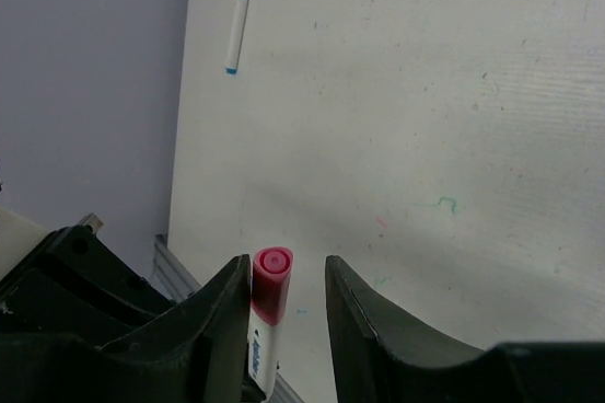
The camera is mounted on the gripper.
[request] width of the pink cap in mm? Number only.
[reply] 11
